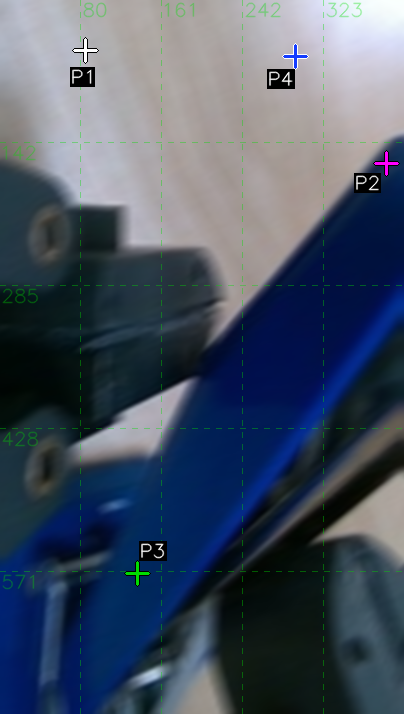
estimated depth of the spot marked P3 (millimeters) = 107
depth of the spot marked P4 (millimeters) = 146
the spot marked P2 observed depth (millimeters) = 66
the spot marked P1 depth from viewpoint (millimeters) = 116
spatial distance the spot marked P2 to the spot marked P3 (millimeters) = 70
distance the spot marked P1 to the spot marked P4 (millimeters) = 53
